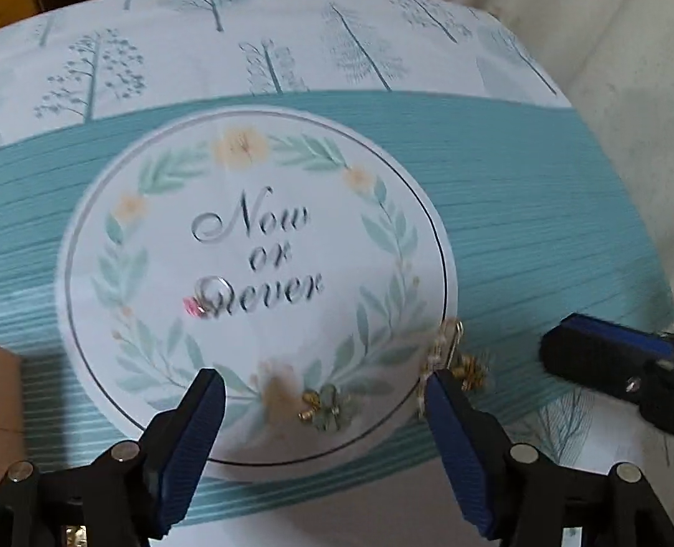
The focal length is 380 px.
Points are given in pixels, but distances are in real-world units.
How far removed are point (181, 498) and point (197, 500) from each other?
0.234 feet

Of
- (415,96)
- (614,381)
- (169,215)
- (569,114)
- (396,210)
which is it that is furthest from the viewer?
(569,114)

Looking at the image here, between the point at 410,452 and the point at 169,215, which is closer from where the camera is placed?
the point at 410,452

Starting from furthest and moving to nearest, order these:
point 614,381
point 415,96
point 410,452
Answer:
1. point 415,96
2. point 410,452
3. point 614,381

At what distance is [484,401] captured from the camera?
17.2 centimetres

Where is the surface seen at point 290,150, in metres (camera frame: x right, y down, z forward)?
(-0.026, -0.070, 0.209)

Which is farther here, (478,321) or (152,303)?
(478,321)

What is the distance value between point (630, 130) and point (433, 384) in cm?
41.5

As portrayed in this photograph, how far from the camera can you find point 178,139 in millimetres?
197

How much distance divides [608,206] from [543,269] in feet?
0.423

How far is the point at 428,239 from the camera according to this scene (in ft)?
0.669

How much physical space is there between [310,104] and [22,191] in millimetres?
188

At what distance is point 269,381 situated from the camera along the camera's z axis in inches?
6.11

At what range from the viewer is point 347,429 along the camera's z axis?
15.4cm

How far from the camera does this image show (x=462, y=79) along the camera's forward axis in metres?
0.286

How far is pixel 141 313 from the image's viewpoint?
0.154 meters

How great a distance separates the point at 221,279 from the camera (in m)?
0.169

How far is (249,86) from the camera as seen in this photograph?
0.743ft

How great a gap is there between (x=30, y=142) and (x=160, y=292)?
14.9 centimetres

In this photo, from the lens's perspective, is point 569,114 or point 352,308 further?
point 569,114

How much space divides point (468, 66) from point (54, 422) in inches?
15.48

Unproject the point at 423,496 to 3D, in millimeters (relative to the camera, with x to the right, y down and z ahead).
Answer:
(40, 99, 147)

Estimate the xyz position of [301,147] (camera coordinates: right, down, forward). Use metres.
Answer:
(-0.020, -0.072, 0.212)
